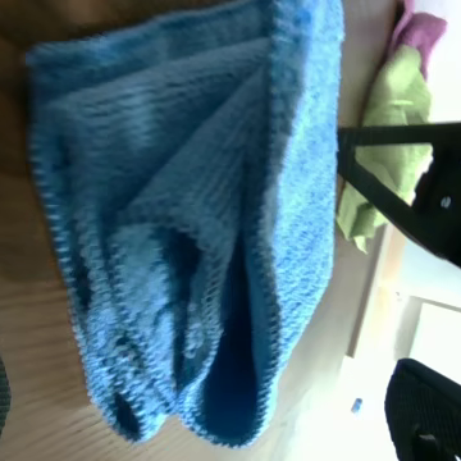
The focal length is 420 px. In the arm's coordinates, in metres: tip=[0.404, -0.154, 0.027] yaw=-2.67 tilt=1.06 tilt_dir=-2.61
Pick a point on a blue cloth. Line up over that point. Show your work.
Blue cloth: at (185, 103)
Spot straight below the gripper: (112, 347)
Offset right in the image ≈ 0.018 m
Offset up in the image ≈ 0.058 m
Image right, in the arm's axes = (cos(yaw), sin(yaw)) = (cos(-2.67), sin(-2.67)) = (-0.891, -0.454)
Image up, in the arm's axes = (-sin(yaw), cos(yaw)) = (0.454, -0.891)
Move = offset right × image right + offset up × image up = 0.018 × (-0.891, -0.454) + 0.058 × (0.454, -0.891) = (0.010, -0.060) m
Target = tip + move = (0.404, -0.154) + (0.010, -0.060) = (0.414, -0.214) m
Distance to move = √(0.010² + (-0.060)²) = 0.061 m
Lined up already (within 0.02 m)? 0.061 ≥ 0.02, so no
